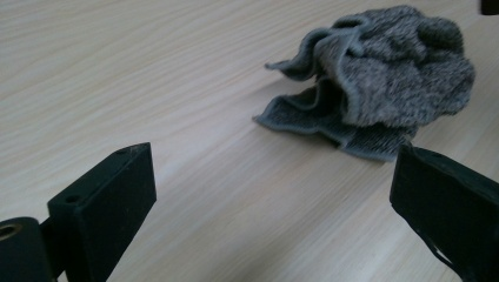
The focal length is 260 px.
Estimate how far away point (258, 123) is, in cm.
19.1
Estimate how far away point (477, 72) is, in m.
0.26
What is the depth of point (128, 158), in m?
0.08
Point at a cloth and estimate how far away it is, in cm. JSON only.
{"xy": [378, 76], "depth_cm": 15.5}
